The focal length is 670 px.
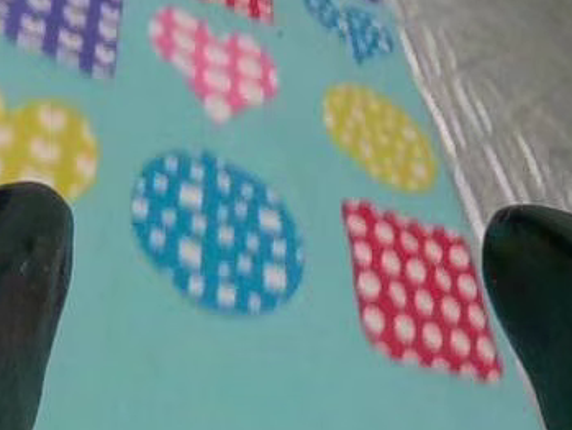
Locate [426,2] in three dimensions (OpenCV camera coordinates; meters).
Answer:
(0.203, -0.305, 0.954)

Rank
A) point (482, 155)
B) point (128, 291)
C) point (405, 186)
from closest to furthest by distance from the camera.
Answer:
point (128, 291)
point (405, 186)
point (482, 155)

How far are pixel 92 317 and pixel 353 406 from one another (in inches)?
6.74

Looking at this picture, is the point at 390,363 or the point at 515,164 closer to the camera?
the point at 390,363

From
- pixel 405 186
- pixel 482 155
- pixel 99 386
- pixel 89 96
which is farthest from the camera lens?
pixel 482 155

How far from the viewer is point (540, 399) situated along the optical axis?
0.306 feet

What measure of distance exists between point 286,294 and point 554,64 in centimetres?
84.6

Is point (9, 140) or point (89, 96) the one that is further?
point (89, 96)

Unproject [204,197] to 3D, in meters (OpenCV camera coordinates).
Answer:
(-0.056, -0.012, 0.458)

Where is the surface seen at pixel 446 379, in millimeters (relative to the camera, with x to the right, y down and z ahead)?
(114, 116, 484)

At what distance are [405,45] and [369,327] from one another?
46.4cm

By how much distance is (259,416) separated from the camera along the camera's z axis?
1.234 ft

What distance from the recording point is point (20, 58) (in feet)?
1.424

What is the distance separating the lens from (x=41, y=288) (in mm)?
83

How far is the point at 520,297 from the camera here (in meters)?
0.096

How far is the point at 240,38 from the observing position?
1.999ft

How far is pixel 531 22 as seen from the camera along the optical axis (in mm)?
1196

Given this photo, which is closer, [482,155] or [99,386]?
[99,386]

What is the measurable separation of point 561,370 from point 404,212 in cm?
50.0

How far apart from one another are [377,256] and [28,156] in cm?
27.1

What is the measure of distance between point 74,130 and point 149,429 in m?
0.199

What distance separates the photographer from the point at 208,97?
0.530 meters

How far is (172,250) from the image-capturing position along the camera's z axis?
41.2cm
